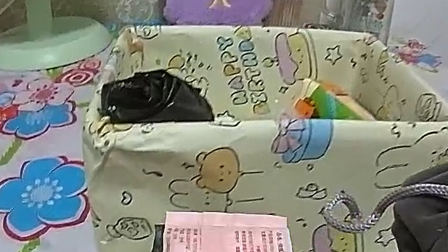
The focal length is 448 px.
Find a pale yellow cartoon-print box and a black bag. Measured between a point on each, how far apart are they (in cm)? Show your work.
Pale yellow cartoon-print box: at (221, 187), depth ~ 21.0 cm
Black bag: at (155, 100), depth ~ 19.8 cm
Difference across the image ~ 4.9 cm
Depth difference = 21.0 - 19.8 = 1.2 cm
Straight-line distance = sqrt(difference across the image**2 + depth difference**2) = sqrt(4.9**2 + 1.2**2) = 5.0 cm
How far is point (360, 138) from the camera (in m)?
0.205
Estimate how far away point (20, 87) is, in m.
0.459
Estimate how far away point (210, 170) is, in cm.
20.2
